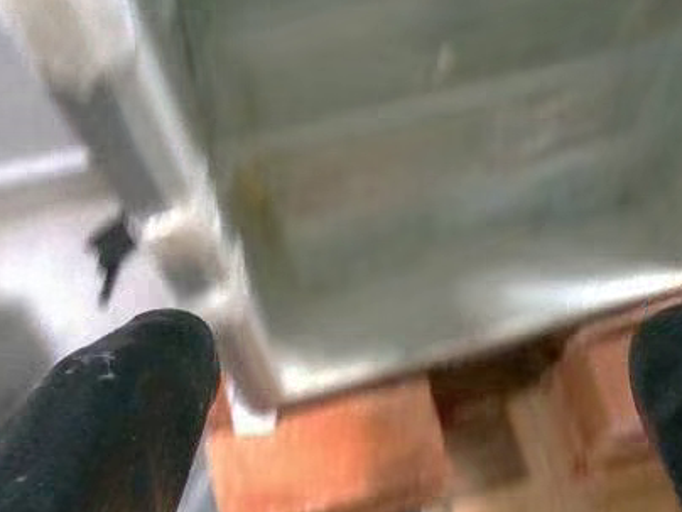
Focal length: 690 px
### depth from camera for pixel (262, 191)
44.4cm

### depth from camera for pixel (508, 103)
43.9cm

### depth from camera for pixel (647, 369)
9.3cm

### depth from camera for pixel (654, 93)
47.9cm

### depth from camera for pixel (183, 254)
32.0cm

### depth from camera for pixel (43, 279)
89.3cm

